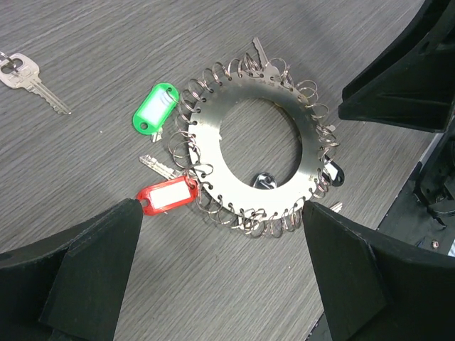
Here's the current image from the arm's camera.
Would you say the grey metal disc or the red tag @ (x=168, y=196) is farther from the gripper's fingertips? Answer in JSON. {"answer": "grey metal disc"}
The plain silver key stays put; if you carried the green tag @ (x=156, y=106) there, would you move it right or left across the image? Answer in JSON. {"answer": "left"}
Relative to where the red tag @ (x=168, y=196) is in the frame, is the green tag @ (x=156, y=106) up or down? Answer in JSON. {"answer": "up"}
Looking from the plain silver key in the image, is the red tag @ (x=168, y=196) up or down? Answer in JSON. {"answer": "down"}
